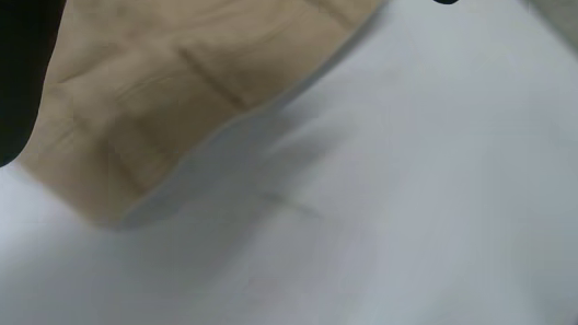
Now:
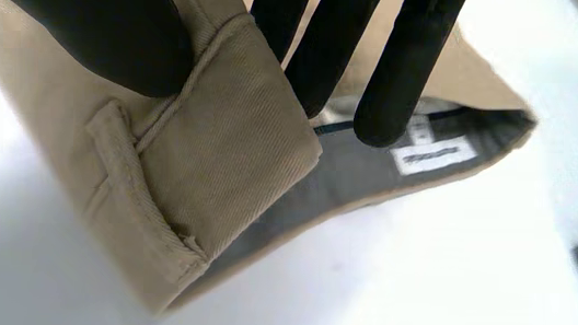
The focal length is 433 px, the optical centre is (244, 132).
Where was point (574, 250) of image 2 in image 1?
out of view
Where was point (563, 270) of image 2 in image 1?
out of view
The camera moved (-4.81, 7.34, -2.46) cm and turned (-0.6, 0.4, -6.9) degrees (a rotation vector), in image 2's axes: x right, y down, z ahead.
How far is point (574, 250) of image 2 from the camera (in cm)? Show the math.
Match in image 1: out of view, so can't triangulate
Depth by eye ≈ 30.8 cm
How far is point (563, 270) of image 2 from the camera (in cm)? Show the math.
Match in image 1: out of view, so can't triangulate
Depth by eye ≈ 29.3 cm
